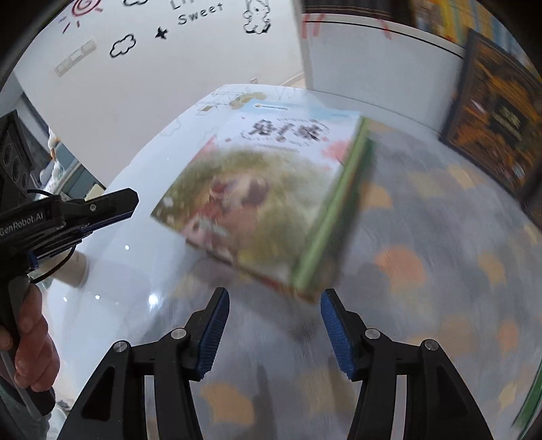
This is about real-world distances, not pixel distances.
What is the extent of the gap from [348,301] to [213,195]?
14.2 cm

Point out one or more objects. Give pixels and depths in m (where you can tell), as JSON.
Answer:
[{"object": "dark brown-and-orange book", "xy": [498, 122]}, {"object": "picture book", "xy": [264, 189], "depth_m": 0.160}, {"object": "grey cloth", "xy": [423, 270], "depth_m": 0.154}, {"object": "table", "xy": [112, 281], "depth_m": 0.215}]

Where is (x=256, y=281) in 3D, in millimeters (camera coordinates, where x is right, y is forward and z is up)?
(-13, 181, -39)

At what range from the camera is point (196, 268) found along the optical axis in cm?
19.9

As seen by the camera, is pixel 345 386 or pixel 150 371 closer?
pixel 150 371

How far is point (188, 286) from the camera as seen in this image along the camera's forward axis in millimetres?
192

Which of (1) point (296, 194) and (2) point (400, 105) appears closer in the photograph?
(1) point (296, 194)

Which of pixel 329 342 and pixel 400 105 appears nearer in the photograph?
pixel 329 342

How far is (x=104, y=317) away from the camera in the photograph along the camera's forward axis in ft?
0.631

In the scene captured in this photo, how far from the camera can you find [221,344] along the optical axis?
0.527 ft

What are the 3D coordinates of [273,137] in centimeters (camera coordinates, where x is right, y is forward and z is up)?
(0.2, 19.0, 9.9)

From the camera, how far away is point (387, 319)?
5.67 inches

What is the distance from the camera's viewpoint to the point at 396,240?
173mm

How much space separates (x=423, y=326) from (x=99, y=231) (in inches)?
18.13

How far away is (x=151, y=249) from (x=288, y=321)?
18.0 cm

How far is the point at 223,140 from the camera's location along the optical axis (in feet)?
0.668

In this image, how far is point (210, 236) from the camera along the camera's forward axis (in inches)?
5.86

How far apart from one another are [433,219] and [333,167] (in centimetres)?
12.9
